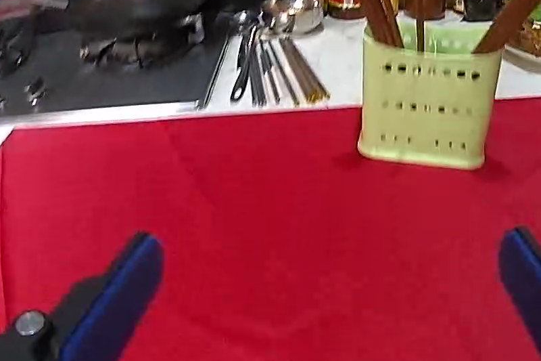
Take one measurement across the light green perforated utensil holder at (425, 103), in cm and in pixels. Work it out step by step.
Physical size ≈ 15.6 cm
Edge pixels: (426, 164), (433, 25)
Apparent size = √((433 - 426)² + (164 - 25)²) = 139 px
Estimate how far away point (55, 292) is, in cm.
28.7
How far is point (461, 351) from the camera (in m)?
0.258
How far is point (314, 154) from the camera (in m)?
0.462
